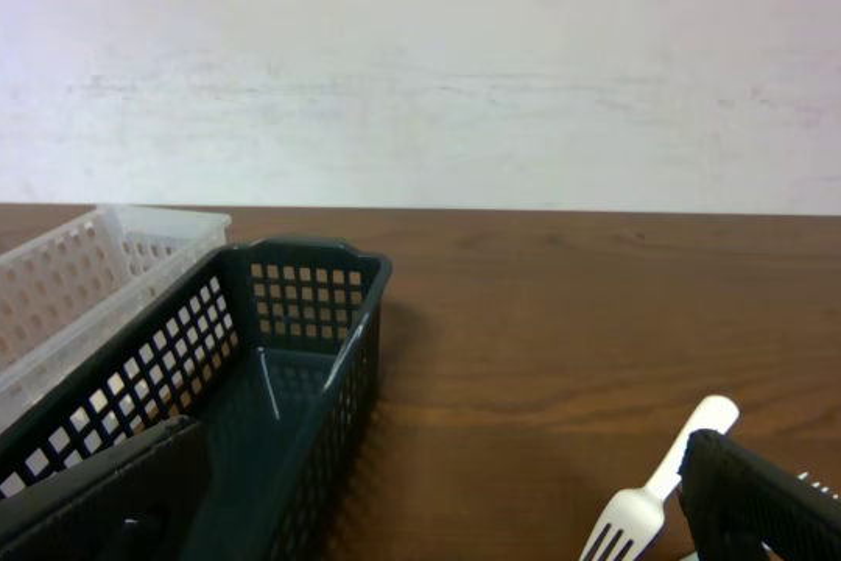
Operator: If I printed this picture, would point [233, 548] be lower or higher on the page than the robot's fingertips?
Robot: lower
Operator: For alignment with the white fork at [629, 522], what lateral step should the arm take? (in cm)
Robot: 9.4 centimetres to the right
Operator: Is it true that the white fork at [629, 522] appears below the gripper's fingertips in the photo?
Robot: yes
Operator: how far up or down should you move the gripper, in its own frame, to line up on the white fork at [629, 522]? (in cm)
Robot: 14.5 centimetres down
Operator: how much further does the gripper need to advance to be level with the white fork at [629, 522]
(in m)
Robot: 0.108 metres
